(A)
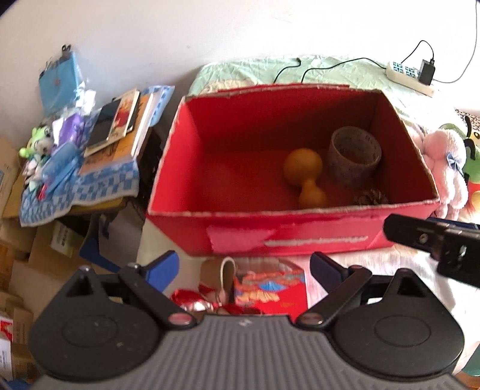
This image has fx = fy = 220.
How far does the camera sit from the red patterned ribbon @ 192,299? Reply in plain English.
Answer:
Depth: 23cm.
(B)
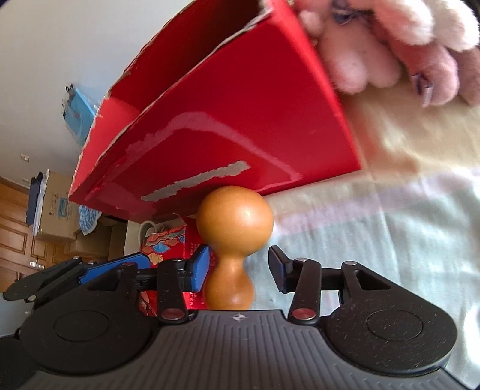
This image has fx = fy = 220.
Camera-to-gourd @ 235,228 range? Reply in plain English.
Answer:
The camera is 13cm from the gourd @ 235,228.
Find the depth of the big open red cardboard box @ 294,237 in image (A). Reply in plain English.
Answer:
About 22cm from the camera.
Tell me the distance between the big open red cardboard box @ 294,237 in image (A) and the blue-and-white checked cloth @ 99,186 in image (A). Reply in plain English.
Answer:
They're about 44cm apart.
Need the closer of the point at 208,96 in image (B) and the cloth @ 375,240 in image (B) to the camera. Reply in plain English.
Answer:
The nearer one is the point at 208,96 in image (B).
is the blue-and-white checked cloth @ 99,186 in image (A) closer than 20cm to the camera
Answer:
no
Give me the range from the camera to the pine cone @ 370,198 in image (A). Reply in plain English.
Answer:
27cm or so.
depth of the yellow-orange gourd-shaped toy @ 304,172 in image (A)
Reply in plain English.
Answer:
The depth is 30cm.
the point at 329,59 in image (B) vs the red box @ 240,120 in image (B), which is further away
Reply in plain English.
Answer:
the point at 329,59 in image (B)
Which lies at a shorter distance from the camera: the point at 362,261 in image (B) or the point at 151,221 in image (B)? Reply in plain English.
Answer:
The point at 362,261 in image (B) sits closer.
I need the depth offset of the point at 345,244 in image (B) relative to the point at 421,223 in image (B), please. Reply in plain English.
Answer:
The point at 345,244 in image (B) sits 3cm further back.
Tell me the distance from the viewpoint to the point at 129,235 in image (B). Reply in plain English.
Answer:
Estimated at 36cm.
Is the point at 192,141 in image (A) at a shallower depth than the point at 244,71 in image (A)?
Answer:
yes
